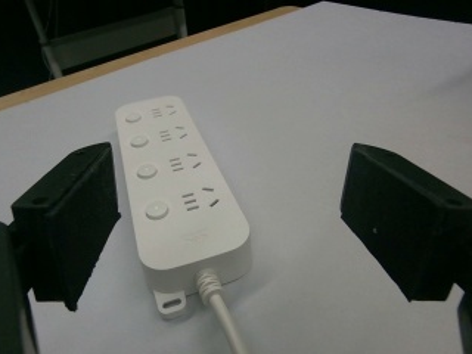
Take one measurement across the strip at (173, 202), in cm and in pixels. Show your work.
Real span ≈ 6.8 cm
Edge pixels: (132, 217), (227, 183)
Apparent span = √((227 − 132)² + (217 − 183)²) = 101 px
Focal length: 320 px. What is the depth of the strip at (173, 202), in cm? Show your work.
Depth = focal length × real span / apparent span = 320 × 6.8 / 101 = 21.5 cm
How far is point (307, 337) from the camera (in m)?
0.171
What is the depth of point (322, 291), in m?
0.190
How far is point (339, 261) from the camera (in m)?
0.204
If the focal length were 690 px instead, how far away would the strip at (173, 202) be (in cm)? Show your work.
Depth = focal length × real span / apparent span = 690 × 6.8 / 101 = 46.5 cm
